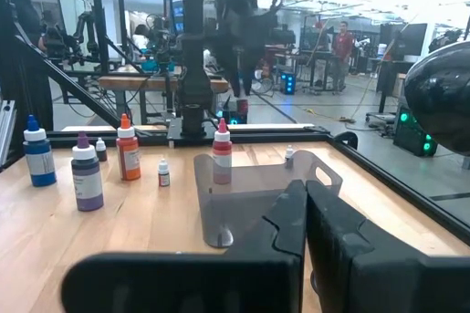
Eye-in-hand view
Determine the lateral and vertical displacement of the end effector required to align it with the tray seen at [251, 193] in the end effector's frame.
You'd move 4.0 cm to the left and 12.8 cm down.
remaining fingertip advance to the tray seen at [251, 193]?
I'd say 23.7 cm.
